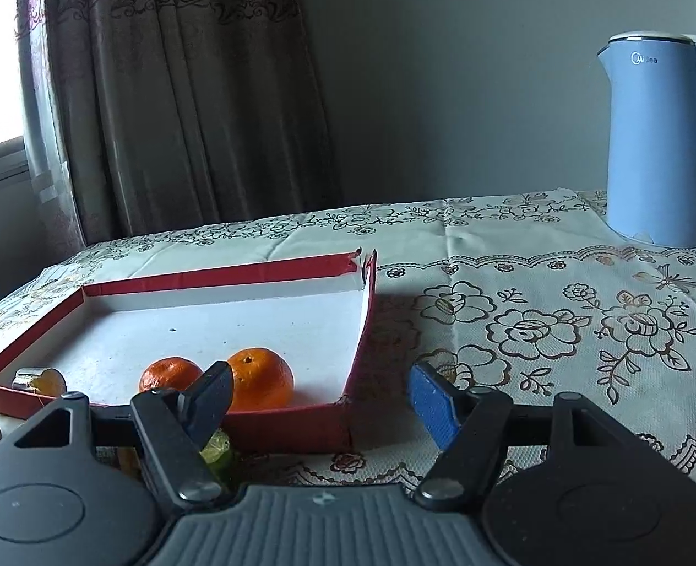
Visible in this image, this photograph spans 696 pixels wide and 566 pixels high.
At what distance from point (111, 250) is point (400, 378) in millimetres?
615

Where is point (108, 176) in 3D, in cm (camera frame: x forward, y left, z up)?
(76.4, 51.8, 23.0)

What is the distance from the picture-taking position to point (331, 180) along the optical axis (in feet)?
4.45

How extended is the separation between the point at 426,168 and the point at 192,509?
1.19 metres

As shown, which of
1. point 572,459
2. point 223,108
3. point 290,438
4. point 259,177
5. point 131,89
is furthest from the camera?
point 259,177

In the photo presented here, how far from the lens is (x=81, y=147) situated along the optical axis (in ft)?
2.29

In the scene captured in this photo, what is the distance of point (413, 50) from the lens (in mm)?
1029

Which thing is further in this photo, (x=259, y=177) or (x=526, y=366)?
(x=259, y=177)

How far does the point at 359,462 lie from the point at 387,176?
1142 mm

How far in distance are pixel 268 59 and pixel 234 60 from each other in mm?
112

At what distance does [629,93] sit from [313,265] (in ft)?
1.27

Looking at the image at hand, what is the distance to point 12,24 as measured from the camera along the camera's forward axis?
1.958ft

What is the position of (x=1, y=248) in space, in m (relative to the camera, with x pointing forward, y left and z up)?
(0.716, 0.815, 0.076)

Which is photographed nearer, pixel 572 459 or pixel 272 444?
pixel 572 459

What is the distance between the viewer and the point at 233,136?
0.99 meters

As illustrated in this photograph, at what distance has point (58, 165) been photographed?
27.19 inches

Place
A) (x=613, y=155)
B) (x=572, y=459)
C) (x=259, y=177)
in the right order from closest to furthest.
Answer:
(x=572, y=459) < (x=613, y=155) < (x=259, y=177)

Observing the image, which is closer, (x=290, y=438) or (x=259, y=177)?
(x=290, y=438)

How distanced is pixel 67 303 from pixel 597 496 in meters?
0.46

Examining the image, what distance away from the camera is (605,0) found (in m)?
0.65

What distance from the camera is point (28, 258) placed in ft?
2.53

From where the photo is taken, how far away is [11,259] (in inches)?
29.09

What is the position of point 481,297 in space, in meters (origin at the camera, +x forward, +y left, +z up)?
(0.322, -0.108, -0.012)
